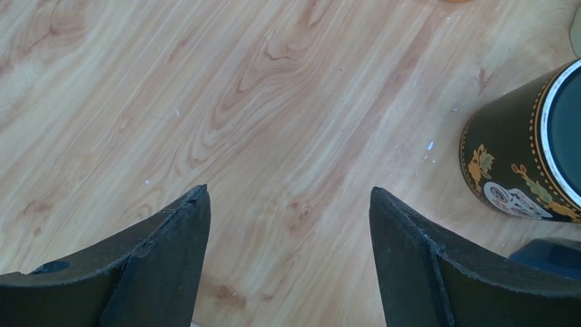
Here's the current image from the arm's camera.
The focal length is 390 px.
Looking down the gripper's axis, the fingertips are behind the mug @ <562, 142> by 6 cm.
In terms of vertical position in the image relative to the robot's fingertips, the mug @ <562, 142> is further up.
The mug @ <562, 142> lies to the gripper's right.
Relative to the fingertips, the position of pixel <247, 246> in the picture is lower.
